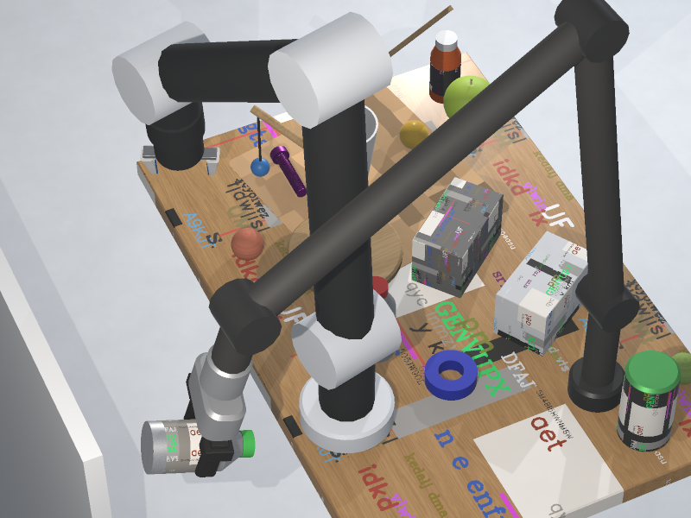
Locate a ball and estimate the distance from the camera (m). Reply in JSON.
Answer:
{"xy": [413, 134], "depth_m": 2.962}

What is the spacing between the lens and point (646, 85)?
4100 millimetres

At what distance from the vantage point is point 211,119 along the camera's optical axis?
4.046 metres

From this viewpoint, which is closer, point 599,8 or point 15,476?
point 599,8

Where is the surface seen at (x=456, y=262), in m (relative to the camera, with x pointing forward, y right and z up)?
(2.763, 0.141, -0.004)

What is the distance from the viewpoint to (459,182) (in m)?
2.840

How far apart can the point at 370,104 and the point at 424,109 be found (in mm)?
77

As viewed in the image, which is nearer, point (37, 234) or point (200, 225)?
point (200, 225)

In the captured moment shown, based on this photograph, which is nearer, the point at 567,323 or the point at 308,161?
the point at 308,161

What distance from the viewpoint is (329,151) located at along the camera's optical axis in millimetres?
2310

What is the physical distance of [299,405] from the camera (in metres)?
2.659

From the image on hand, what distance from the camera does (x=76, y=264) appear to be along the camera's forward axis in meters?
3.809

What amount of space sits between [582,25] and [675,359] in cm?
64.9

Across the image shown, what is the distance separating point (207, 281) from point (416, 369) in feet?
1.008

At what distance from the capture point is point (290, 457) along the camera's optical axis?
3.528 m

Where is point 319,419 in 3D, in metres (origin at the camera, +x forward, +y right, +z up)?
(2.640, -0.032, -0.194)

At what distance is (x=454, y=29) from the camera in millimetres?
4205

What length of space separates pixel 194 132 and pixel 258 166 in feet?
0.697
